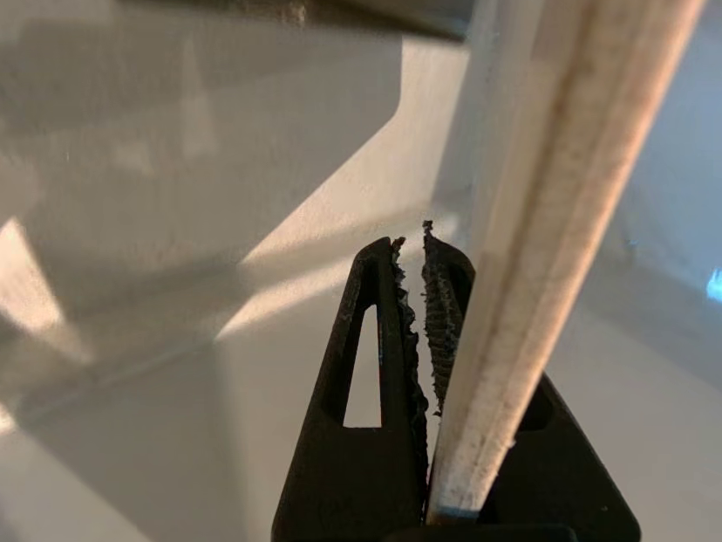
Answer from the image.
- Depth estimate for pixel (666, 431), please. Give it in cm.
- 34.8cm
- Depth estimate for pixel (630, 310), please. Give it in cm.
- 49.0cm
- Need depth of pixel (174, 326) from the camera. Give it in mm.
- 339mm
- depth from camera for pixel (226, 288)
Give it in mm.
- 382mm
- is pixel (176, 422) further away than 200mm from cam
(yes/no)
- yes
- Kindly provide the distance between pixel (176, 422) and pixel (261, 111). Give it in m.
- 0.201m
